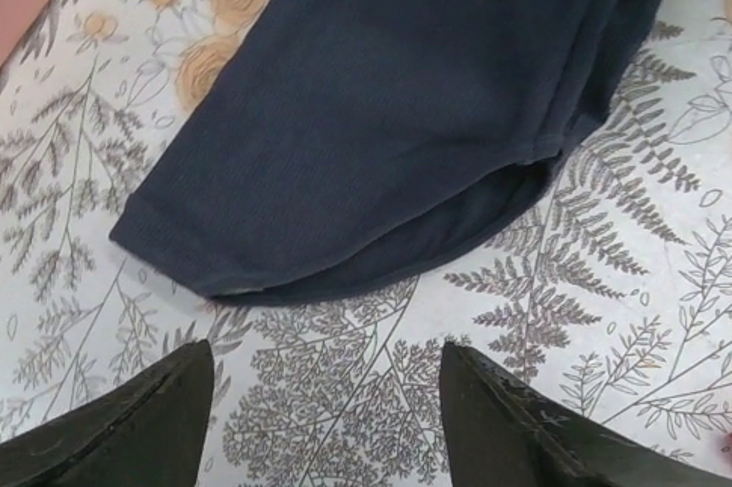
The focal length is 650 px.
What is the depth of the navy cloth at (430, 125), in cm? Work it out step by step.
Physical size ≈ 14.1 cm
Endpoints: (263, 14), (538, 197)
Size in pixels = √((538 - 263)² + (197 - 14)²) = 330 px
Distance = focal length · physical size / size in pixels = 650 · 14.1 / 330 = 27.8 cm
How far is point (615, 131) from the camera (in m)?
0.259
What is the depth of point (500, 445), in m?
0.096
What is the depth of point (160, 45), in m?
0.305
